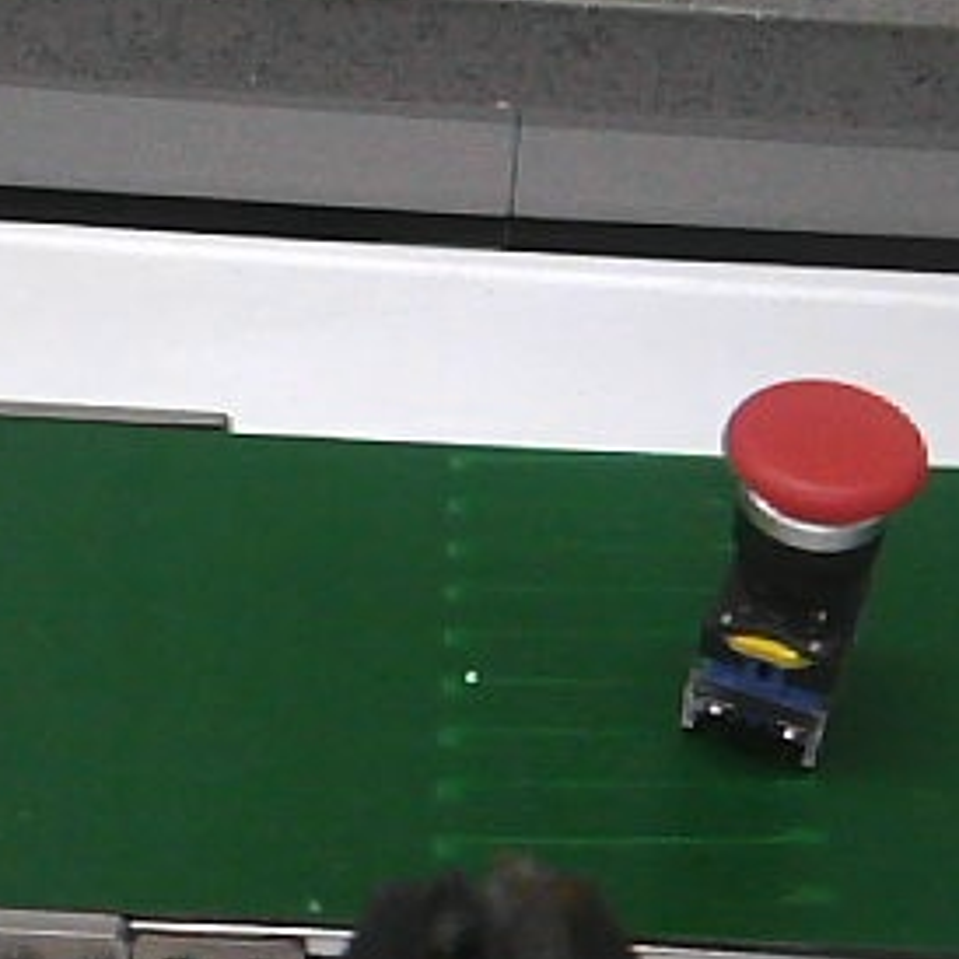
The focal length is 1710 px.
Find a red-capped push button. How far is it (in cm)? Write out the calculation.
Location: (827, 449)
Endpoints: (726, 451), (925, 451)
Size in the image = 925 - 726 = 199 px
True size ≈ 3.8 cm
Depth = focal length × true size / size in the image = 1710 × 3.8 / 199 = 32.7 cm
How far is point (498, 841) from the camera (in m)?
0.346
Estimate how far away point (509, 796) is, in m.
0.354
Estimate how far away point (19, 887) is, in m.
0.332
